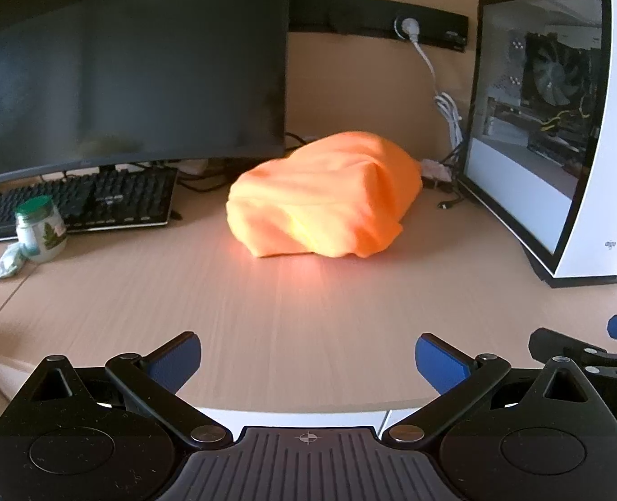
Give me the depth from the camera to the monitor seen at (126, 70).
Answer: 398mm
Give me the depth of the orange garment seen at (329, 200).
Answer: 362mm
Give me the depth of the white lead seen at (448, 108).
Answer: 597mm
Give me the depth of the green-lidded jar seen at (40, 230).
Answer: 351mm
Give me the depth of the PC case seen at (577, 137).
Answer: 291mm
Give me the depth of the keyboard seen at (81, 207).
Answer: 442mm
